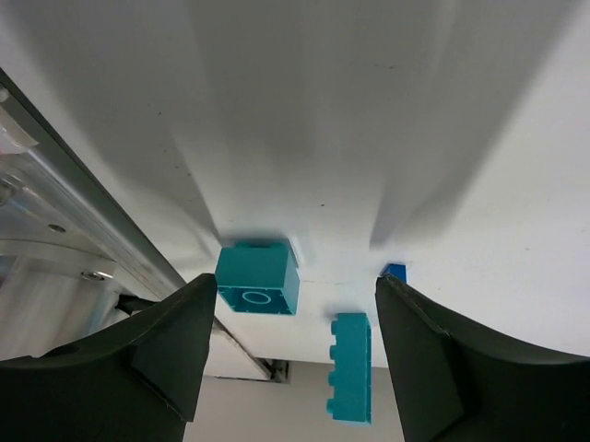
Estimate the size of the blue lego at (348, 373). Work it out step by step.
True span: about 6.3 cm
Opposite edges: (348, 313), (348, 423)
Span in pixels = 423 - 313 = 110 px
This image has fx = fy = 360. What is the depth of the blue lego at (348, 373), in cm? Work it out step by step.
Distance = focal length * true span / span in pixels = 360 * 6.3 / 110 = 20.6 cm
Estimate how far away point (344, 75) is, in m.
0.09
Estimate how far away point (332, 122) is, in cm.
9.9
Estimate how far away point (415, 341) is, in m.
0.10
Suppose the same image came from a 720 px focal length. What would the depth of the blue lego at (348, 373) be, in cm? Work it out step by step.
Distance = focal length * true span / span in pixels = 720 * 6.3 / 110 = 41.2 cm
